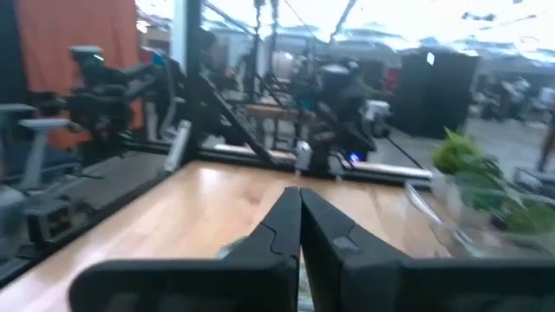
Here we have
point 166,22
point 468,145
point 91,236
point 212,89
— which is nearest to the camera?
point 91,236

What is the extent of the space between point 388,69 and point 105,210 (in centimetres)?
415.6

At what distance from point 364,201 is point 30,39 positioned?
2.379 metres

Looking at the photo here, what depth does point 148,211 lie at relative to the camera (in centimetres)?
50.4

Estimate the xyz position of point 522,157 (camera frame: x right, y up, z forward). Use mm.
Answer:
(2973, -7, 3350)

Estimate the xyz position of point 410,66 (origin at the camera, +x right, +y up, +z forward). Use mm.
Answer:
(1874, 1256, 3882)

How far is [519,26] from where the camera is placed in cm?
360.9

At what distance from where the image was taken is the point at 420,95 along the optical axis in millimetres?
3910

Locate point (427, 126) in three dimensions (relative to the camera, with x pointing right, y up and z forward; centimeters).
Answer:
(214.9, 43.2, 394.6)

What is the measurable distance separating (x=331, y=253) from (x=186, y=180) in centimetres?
63.1

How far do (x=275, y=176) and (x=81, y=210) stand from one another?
427 mm

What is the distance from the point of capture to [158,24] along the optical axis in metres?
2.916

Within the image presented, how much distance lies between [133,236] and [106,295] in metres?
0.455

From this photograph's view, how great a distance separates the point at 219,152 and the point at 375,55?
378.7 centimetres

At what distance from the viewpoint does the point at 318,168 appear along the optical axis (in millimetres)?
750

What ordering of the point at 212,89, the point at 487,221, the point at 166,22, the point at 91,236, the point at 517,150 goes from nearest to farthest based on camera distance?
the point at 91,236
the point at 487,221
the point at 212,89
the point at 166,22
the point at 517,150

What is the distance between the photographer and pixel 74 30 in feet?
7.061

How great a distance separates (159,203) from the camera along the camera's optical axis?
0.541 metres

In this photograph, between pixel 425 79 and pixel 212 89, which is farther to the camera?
pixel 425 79

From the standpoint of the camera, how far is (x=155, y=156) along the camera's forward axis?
0.794 meters

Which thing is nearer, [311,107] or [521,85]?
[311,107]

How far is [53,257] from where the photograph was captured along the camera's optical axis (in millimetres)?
368

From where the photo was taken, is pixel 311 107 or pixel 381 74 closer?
pixel 311 107
